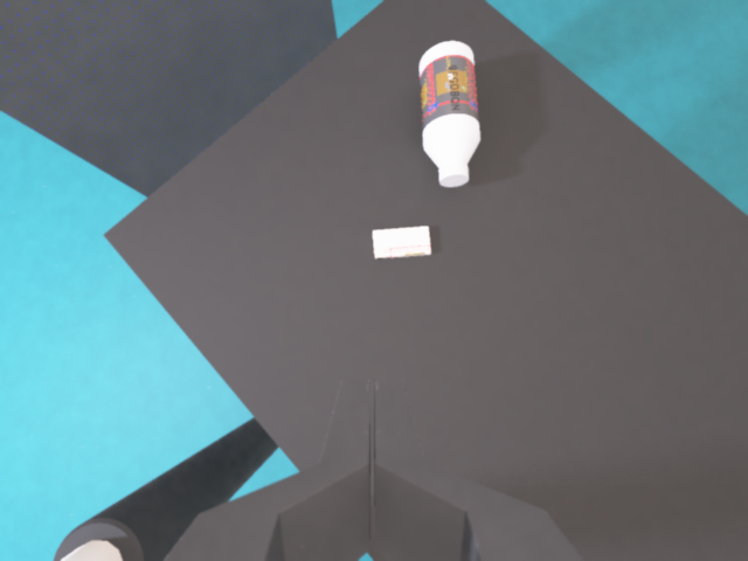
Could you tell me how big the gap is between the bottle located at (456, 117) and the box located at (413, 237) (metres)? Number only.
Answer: 0.05
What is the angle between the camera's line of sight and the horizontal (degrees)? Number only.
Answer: 80
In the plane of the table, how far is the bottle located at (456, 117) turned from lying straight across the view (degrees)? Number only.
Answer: 89
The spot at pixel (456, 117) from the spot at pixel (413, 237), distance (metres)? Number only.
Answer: 0.13
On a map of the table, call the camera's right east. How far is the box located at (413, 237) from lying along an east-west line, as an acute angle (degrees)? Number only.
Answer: 4
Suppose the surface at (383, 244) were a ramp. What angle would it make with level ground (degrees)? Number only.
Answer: 0
